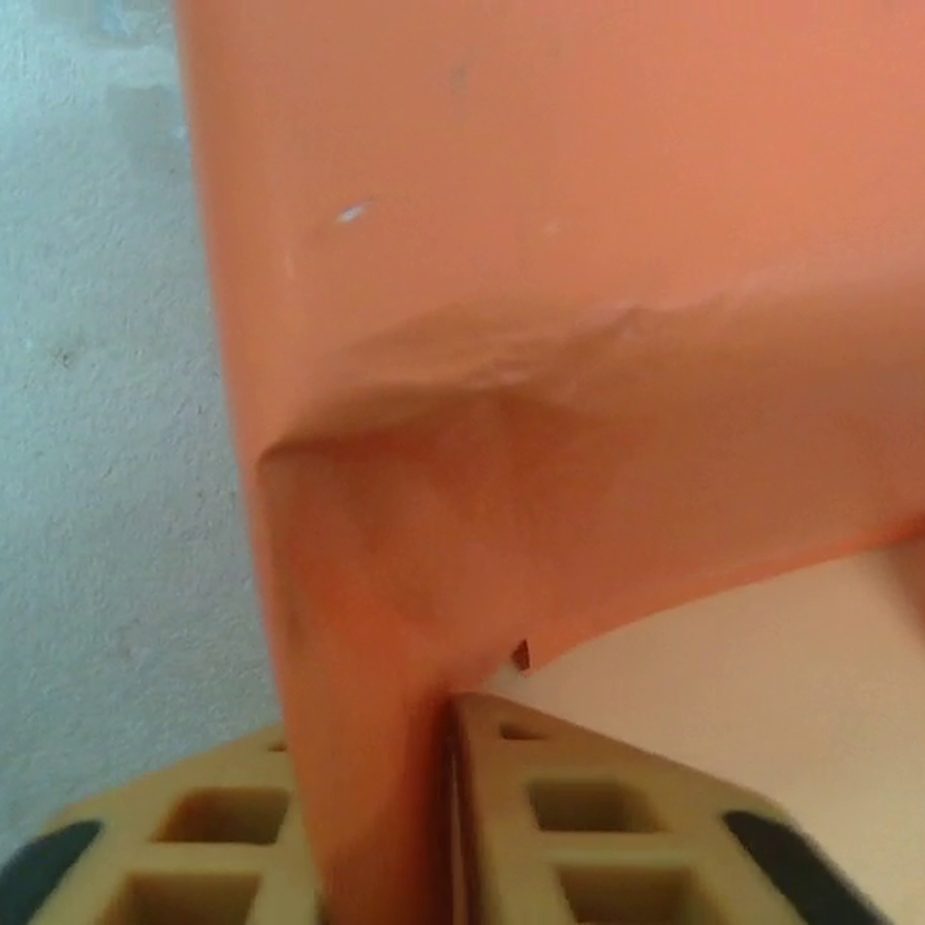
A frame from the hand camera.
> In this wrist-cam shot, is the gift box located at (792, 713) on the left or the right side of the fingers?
Right
